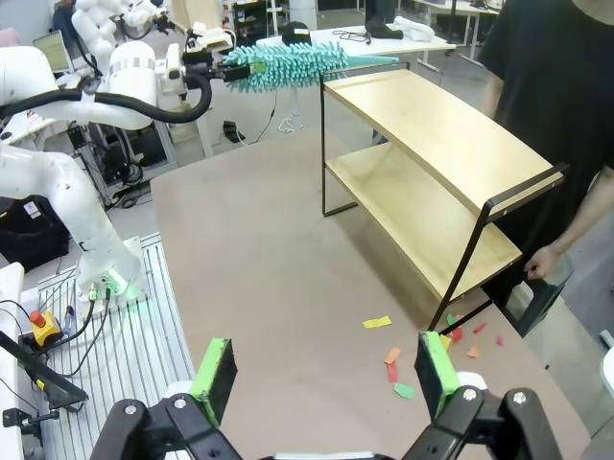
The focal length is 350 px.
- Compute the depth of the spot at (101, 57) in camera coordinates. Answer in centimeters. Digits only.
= 158.1
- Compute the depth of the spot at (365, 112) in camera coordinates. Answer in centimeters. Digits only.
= 51.2
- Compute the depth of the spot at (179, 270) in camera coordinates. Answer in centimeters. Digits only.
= 75.7
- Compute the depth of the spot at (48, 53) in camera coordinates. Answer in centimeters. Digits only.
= 194.8
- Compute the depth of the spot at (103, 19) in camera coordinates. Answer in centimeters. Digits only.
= 147.8
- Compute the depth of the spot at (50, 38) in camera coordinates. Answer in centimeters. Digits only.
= 187.6
